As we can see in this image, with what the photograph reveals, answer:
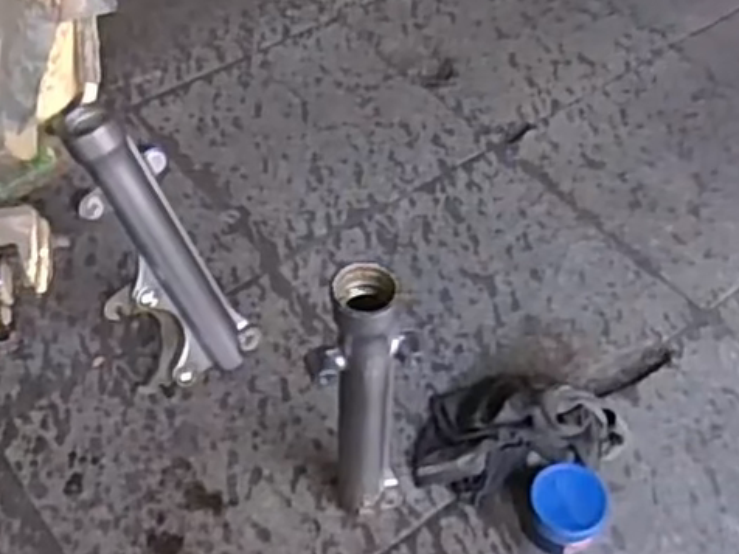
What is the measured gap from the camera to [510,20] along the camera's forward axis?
1.22m

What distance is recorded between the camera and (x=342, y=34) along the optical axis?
1192 mm

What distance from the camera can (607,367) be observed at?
890mm

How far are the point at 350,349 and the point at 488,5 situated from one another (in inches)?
29.51

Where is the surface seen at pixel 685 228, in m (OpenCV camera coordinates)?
(0.327, -0.050, 1.002)

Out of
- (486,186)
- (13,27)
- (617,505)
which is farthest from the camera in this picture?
(486,186)

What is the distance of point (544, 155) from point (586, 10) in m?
0.29

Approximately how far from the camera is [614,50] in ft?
3.89

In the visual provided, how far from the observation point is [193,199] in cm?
101.0

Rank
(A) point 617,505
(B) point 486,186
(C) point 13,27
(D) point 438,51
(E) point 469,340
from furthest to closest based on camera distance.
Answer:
1. (D) point 438,51
2. (B) point 486,186
3. (E) point 469,340
4. (A) point 617,505
5. (C) point 13,27

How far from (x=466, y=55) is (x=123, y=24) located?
1.376 ft

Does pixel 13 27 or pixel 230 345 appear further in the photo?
pixel 230 345

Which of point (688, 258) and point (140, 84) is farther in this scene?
point (140, 84)

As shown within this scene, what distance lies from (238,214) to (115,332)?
181mm

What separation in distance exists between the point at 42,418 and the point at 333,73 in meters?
0.53

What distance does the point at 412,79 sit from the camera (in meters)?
1.14

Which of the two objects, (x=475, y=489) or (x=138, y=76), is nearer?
(x=475, y=489)

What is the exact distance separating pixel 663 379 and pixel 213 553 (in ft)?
1.39

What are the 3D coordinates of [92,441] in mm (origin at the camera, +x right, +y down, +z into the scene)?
(-235, 140, 834)

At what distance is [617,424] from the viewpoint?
83.2 centimetres

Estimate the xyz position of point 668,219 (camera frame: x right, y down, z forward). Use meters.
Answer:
(0.311, -0.060, 1.010)

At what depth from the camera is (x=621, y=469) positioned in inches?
32.28

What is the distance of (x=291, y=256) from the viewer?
96.7cm
